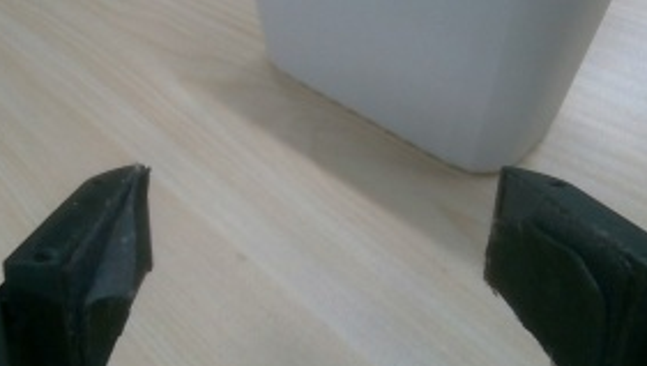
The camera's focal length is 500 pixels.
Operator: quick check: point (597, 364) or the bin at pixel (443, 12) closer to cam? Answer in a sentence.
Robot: From the camera's viewpoint, the closer of point (597, 364) and the bin at pixel (443, 12) is point (597, 364).
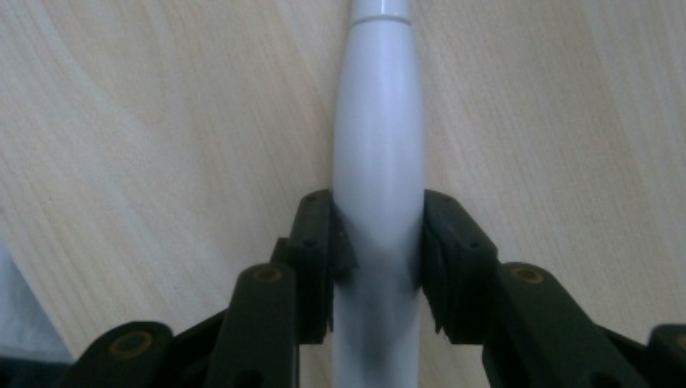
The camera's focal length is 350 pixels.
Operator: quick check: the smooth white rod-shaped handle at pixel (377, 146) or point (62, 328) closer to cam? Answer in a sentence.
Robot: From the camera's viewpoint, the closer of the smooth white rod-shaped handle at pixel (377, 146) and point (62, 328) is the smooth white rod-shaped handle at pixel (377, 146).
